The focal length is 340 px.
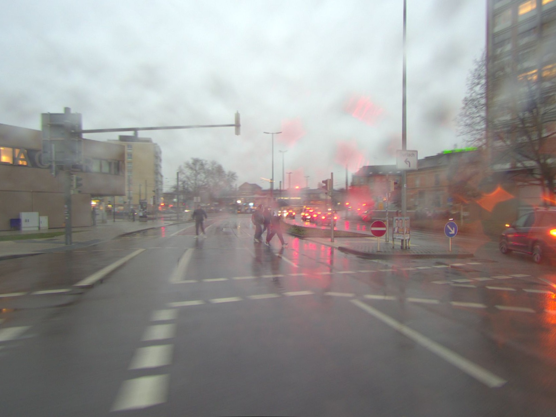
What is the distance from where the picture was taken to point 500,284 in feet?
25.2

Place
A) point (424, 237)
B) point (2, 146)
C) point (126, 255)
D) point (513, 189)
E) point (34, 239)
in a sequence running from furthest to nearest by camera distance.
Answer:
1. point (513, 189)
2. point (2, 146)
3. point (34, 239)
4. point (424, 237)
5. point (126, 255)

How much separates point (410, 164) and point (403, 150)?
24.3 inches

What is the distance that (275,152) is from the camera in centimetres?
7049

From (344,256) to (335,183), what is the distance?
2.70m

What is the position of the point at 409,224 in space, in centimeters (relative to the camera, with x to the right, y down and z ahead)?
(474, 55, 1265)

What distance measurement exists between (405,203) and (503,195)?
40.4 m

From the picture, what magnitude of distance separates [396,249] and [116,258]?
9.51m

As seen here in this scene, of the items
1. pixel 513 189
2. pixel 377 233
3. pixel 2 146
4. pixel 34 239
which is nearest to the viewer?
pixel 377 233

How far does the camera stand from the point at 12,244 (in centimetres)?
1358

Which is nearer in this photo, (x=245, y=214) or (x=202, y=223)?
(x=245, y=214)

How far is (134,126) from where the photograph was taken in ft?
52.8

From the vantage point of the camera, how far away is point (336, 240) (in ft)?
43.4

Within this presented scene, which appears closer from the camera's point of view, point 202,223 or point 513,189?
point 202,223

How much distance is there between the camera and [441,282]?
13.4 metres

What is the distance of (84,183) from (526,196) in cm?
4897

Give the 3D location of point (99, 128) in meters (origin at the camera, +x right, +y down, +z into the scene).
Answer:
(-8.49, -3.66, 15.86)

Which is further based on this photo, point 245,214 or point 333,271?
point 245,214

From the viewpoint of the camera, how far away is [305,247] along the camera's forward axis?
44.1 ft

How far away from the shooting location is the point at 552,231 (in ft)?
35.6

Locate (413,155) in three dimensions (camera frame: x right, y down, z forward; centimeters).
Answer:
(545, -206, 1410)

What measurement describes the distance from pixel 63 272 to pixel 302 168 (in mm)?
58589

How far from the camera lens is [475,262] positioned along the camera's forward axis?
42.9 ft
